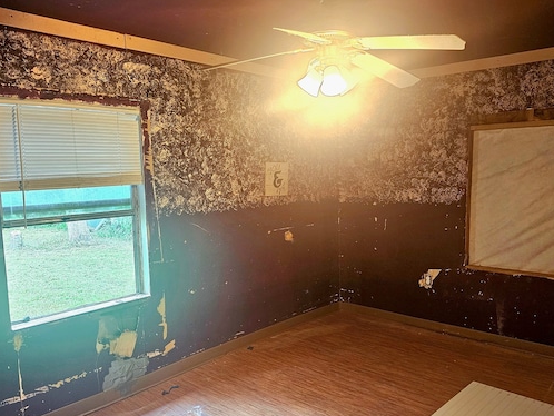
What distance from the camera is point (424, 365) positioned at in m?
3.47

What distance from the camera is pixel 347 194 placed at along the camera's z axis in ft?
15.5

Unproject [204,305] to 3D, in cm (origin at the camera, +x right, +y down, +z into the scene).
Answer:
(-58, 77, 358)

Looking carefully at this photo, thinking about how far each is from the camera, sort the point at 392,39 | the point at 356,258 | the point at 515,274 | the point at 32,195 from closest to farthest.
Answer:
1. the point at 392,39
2. the point at 32,195
3. the point at 515,274
4. the point at 356,258

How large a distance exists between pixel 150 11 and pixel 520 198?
3.06 metres

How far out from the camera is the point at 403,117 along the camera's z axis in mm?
4277

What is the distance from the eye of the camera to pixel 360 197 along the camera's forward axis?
4.62 metres

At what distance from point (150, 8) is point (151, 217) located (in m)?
1.33

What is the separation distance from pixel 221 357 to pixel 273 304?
2.46 feet

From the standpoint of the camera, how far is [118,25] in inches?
109

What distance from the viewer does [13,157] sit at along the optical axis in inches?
98.2

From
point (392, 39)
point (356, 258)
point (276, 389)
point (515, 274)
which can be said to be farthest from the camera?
point (356, 258)

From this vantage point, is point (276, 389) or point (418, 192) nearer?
point (276, 389)

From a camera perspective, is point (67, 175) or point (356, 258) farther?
point (356, 258)

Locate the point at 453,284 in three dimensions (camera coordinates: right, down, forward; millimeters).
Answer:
(1585, 687, 4088)

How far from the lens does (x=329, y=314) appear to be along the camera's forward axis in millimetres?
4745

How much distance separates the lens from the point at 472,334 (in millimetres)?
3983

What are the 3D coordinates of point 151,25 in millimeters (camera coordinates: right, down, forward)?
(-751, -1095, 2788)

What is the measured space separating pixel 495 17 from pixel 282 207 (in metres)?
2.23

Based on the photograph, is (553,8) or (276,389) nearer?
(553,8)

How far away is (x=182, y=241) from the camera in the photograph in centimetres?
339

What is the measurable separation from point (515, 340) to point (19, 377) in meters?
3.66

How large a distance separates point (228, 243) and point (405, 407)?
1.80 metres
